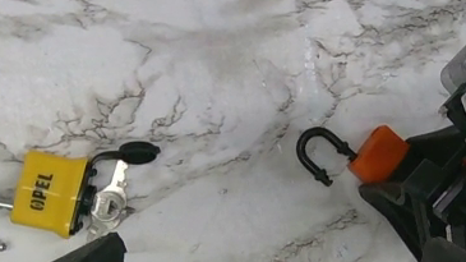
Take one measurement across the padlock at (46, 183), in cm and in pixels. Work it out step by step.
Actual size ~ 4.7 cm
Endpoints: (42, 152), (54, 231)
Apparent size = sqrt((54 - 42)**2 + (231 - 152)**2) = 80 px
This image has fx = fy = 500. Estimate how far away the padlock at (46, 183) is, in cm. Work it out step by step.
Depth = focal length * actual size / apparent size = 500 * 4.7 / 80 = 29.4 cm
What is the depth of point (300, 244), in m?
0.371
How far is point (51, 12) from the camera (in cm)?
30.5
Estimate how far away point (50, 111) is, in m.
0.308
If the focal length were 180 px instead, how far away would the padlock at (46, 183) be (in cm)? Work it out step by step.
Depth = focal length * actual size / apparent size = 180 * 4.7 / 80 = 10.6 cm
